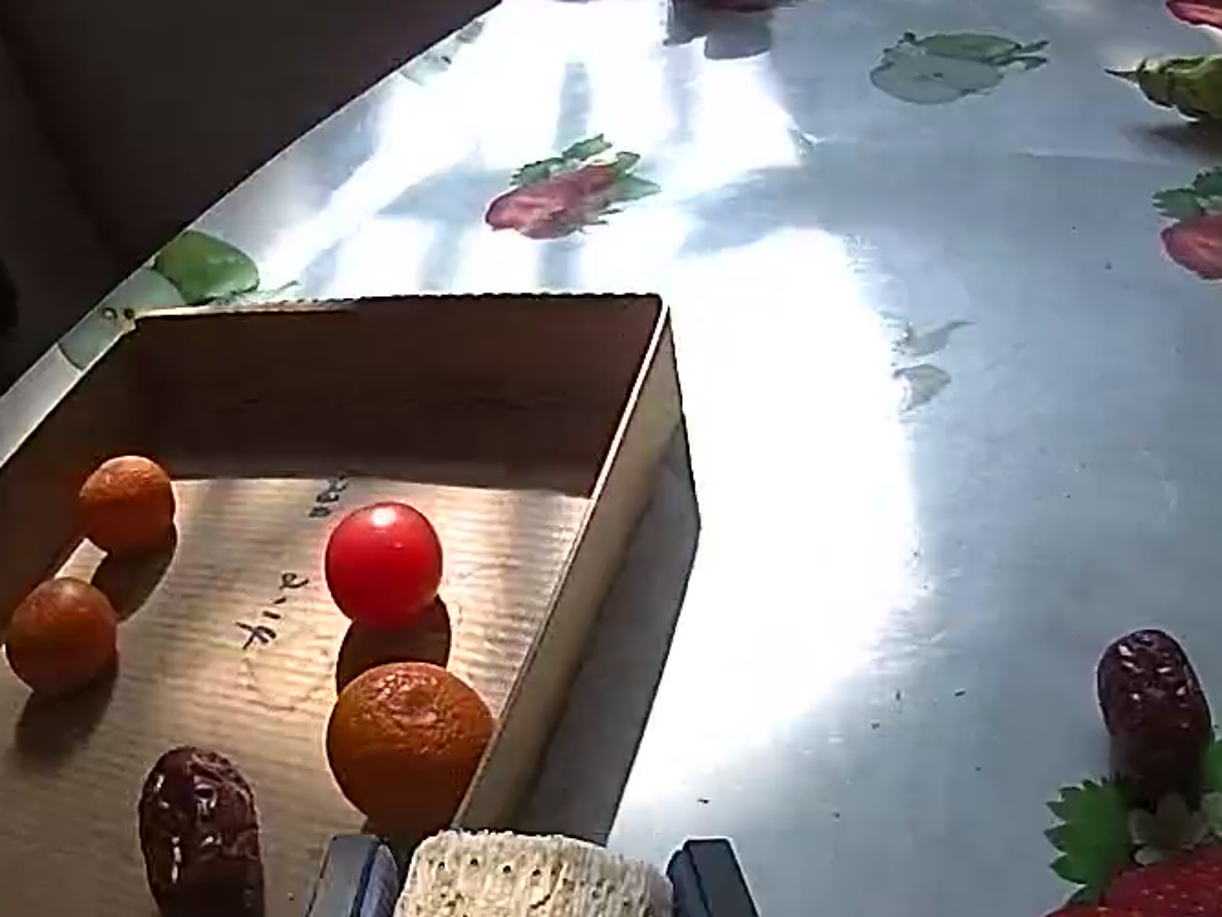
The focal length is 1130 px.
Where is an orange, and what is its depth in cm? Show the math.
Pixel: (408, 729)
Endpoints: (331, 711), (470, 781)
Apparent size = sqrt((470 - 331)**2 + (781 - 711)**2) = 156 px
Physical size ~ 3.2 cm
Distance from the camera = focal length * physical size / apparent size = 1130 * 3.2 / 156 = 23.2 cm
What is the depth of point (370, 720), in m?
0.23
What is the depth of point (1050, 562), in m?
0.24
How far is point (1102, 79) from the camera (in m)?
0.41
